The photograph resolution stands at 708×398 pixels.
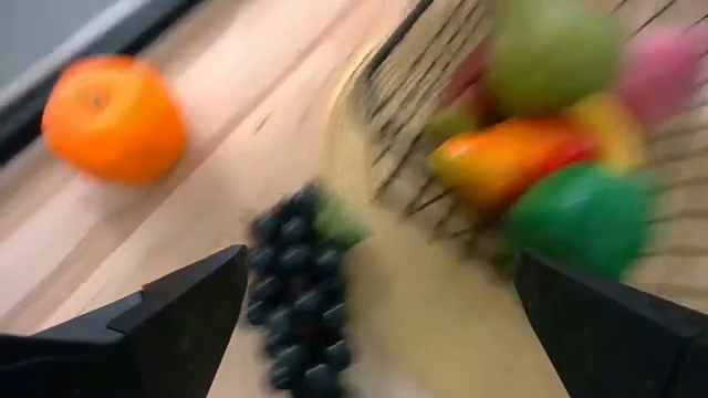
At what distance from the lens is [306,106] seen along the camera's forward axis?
0.294 meters

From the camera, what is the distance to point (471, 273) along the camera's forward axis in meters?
0.271

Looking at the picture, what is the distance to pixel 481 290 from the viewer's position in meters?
0.268

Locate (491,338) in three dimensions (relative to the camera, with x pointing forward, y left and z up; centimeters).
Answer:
(26.0, -9.9, -10.0)

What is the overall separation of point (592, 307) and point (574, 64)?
0.597 feet

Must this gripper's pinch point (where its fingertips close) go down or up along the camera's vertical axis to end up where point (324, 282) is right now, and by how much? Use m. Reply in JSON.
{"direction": "down", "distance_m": 0.029}

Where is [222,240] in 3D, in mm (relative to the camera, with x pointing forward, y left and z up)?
(259, 96, -28)

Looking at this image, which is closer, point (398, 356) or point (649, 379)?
point (649, 379)

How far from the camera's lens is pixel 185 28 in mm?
282

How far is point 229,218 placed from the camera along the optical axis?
0.263 m

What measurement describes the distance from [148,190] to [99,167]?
4.3cm

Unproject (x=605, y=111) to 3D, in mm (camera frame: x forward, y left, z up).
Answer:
(227, -160, 58)

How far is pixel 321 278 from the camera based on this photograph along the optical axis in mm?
214

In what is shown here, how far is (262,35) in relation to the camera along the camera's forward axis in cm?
30.4

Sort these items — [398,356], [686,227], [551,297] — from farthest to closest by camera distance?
[686,227] > [398,356] > [551,297]

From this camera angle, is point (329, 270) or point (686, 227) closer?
point (329, 270)

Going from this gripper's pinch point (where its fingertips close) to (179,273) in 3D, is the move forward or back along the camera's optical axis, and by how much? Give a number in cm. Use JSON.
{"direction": "back", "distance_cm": 2.6}

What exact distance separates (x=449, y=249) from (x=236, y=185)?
170 millimetres

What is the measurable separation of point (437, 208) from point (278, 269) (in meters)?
0.139

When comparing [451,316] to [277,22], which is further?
[277,22]

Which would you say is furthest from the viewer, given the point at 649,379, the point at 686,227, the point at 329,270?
the point at 686,227

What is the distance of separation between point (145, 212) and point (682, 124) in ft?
1.551

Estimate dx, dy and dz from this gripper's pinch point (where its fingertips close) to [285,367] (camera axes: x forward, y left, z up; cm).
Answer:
(9.2, 5.0, -7.5)

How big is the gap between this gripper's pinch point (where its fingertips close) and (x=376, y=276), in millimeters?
155

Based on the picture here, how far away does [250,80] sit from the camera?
0.293m

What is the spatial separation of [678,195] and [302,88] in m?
0.340

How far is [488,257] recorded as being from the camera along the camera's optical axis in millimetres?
275
